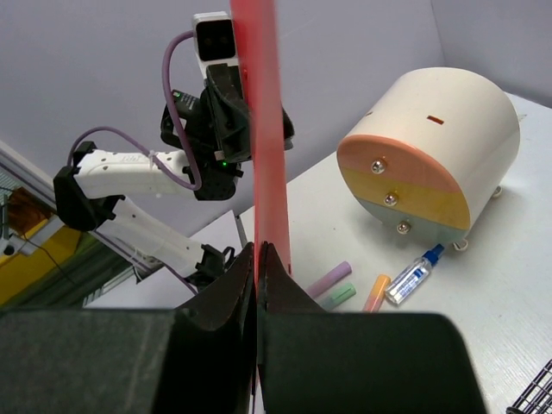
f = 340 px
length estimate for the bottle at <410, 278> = 13.0 centimeters
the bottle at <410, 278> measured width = 3.3 centimeters
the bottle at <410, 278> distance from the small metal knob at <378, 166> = 20.8 centimeters
